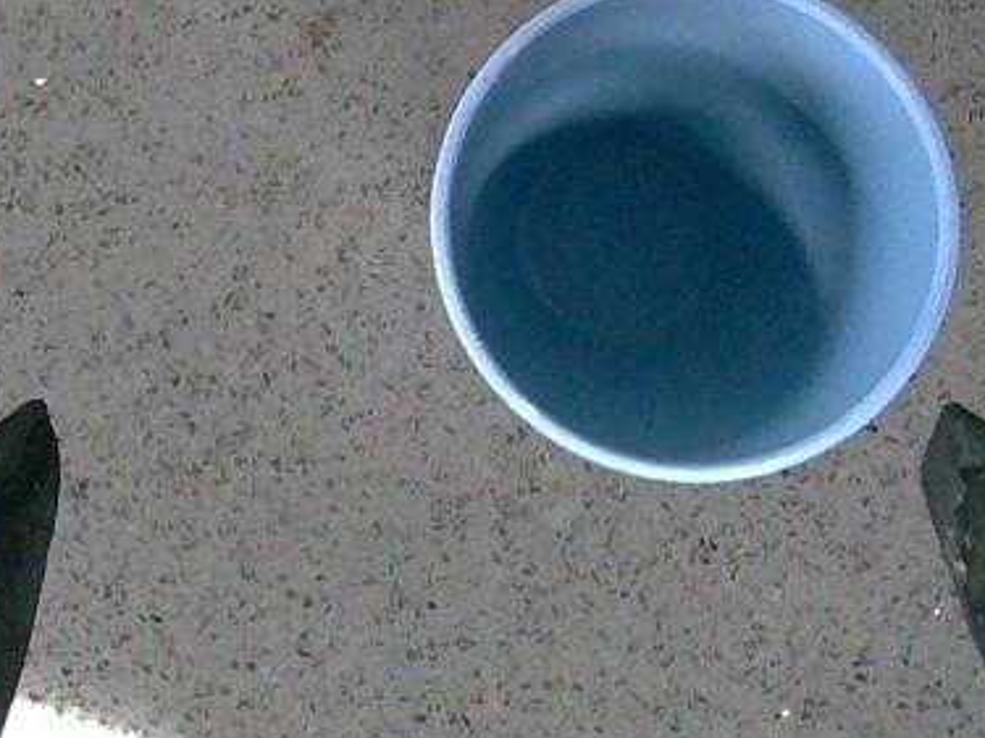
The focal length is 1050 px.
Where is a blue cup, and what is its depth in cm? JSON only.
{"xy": [694, 229], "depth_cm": 25.6}
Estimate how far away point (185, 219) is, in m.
0.272
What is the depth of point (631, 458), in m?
0.157
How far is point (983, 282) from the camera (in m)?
0.253
